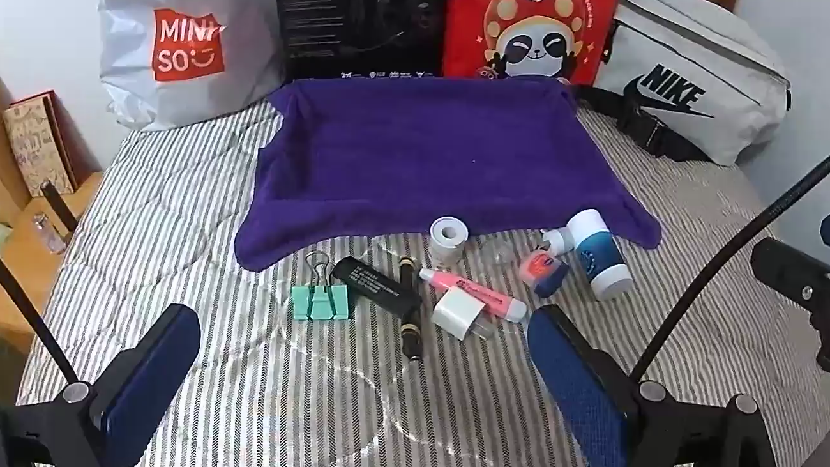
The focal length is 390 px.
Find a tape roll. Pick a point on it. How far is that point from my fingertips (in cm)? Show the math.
Where the fingertips would meet: pixel (364, 297), depth ≈ 13.1 cm
Tape roll: pixel (447, 234), depth ≈ 31.2 cm
Forward = object depth - fingertip depth = 31.2 - 13.1 = 18.1 cm
Right of the fingertips ≈ 6.7 cm
Down from the fingertips ≈ -0.3 cm
Distance = sqrt(forward^2 + right^2 + down^2) = sqrt(18.1^2 + 6.7^2 + (-0.3)^2) = 19.3 cm
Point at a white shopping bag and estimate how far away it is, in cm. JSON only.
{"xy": [188, 41], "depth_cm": 37.2}
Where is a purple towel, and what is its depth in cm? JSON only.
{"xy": [366, 156], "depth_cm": 40.9}
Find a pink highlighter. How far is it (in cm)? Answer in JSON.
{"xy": [504, 306], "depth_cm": 27.4}
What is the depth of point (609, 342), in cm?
25.3
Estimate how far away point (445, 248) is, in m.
0.296
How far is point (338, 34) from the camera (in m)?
0.460
